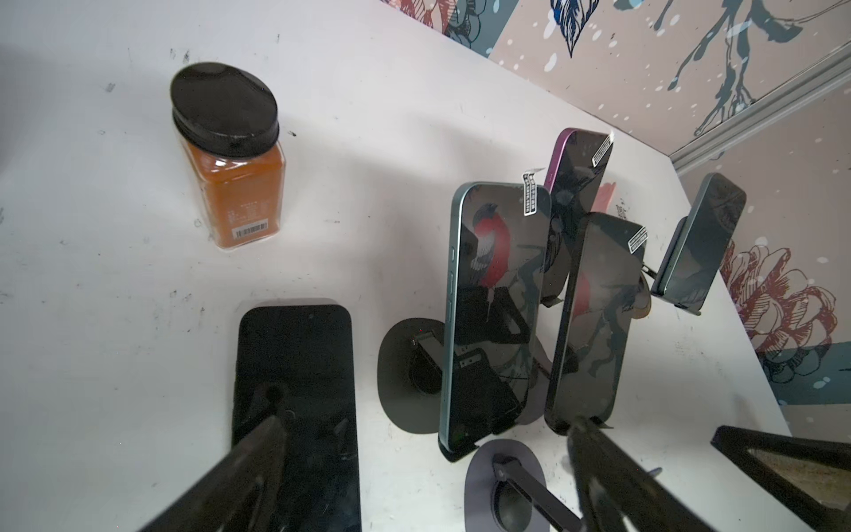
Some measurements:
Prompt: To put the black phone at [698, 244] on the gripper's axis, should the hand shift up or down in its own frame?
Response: down

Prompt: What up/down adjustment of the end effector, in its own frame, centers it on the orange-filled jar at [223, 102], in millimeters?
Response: 86 millimeters up

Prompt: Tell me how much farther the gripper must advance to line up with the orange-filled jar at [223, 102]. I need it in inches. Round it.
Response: 4 inches

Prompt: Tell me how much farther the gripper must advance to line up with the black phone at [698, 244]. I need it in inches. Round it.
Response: 10 inches

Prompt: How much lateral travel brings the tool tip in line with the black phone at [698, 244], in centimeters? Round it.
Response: 32 centimeters right

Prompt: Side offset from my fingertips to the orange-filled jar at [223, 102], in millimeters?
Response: 89 millimeters left

